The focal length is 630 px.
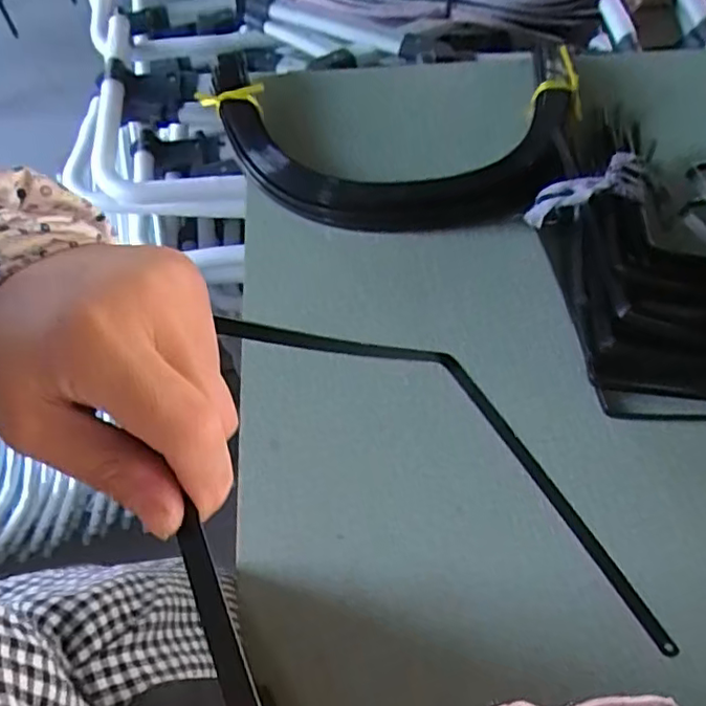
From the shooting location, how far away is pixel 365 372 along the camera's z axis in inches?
25.23

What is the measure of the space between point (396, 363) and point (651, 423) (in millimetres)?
251

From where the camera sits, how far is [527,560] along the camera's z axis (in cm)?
55.3

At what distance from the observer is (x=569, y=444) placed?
600 millimetres

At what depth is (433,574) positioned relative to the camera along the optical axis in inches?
21.67

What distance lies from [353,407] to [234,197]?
43.9 cm

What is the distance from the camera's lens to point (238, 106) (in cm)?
77.4

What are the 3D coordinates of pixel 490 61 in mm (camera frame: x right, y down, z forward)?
(194, -412, 884)

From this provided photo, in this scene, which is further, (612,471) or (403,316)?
(403,316)

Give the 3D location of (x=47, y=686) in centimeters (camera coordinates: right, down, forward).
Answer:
(-12.3, 13.5, 25.3)

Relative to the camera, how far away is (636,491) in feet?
1.886

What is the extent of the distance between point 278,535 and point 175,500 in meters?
0.386

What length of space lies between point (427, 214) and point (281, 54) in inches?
22.86

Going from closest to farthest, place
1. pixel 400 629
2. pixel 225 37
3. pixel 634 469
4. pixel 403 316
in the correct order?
pixel 400 629 → pixel 634 469 → pixel 403 316 → pixel 225 37

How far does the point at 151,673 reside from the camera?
35.9 cm

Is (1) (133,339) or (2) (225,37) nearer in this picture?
(1) (133,339)

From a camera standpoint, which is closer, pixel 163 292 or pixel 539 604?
pixel 163 292

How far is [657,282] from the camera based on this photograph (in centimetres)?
57.2

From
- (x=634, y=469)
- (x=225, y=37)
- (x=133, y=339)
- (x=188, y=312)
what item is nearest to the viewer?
(x=133, y=339)

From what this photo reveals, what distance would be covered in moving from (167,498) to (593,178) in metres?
0.561

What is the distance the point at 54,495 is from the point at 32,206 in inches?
36.89

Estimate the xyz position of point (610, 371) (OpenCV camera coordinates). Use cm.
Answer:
(24.9, 1.8, 60.7)

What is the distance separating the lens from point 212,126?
1.148m
